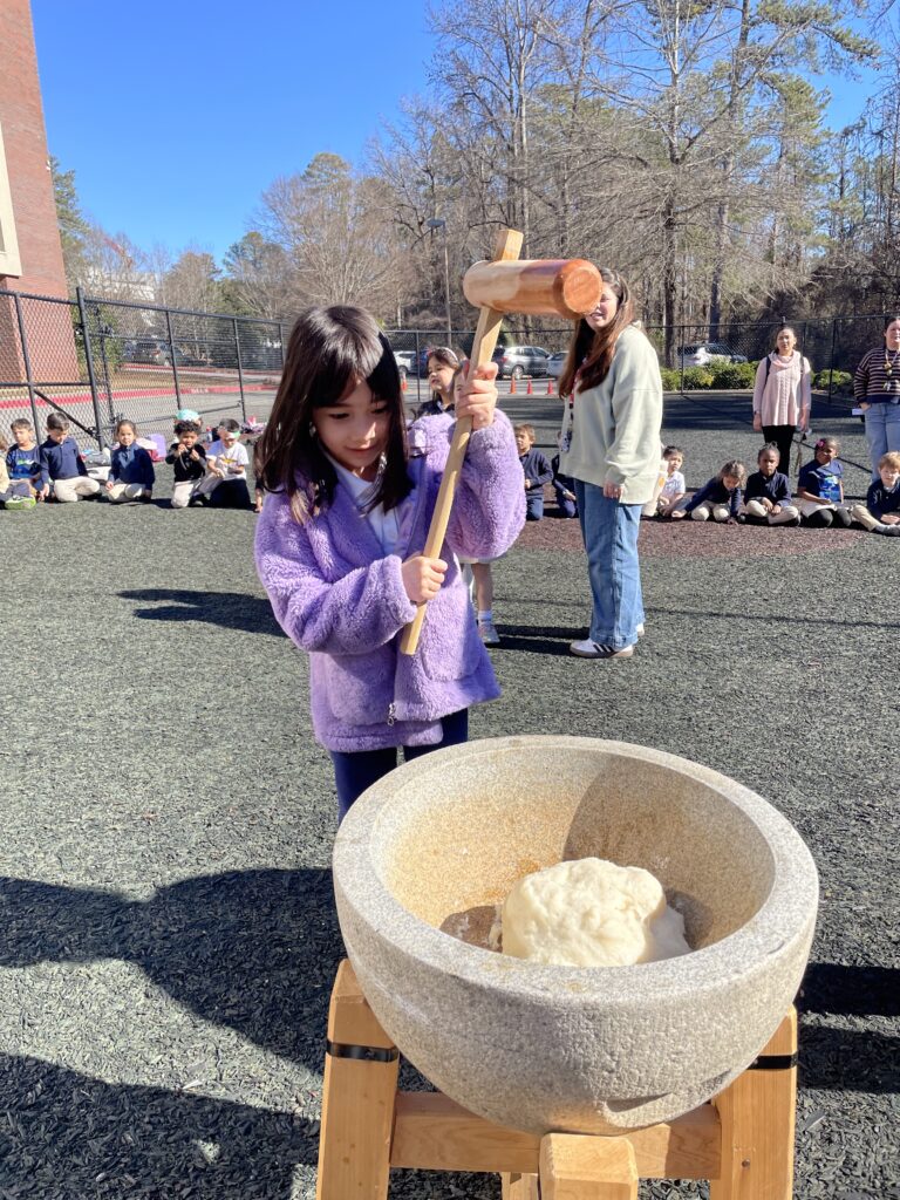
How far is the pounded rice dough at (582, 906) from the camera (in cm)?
123.8
